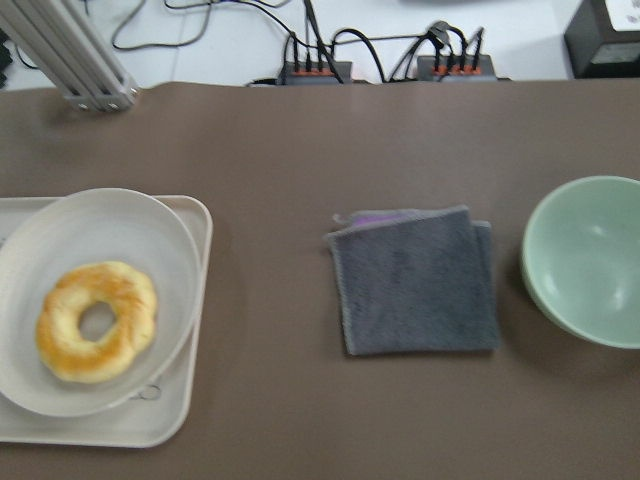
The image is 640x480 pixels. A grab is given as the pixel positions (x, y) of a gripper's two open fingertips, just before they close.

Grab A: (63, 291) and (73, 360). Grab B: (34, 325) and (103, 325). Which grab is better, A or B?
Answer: B

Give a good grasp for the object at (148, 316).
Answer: [[104, 319], [133, 255]]

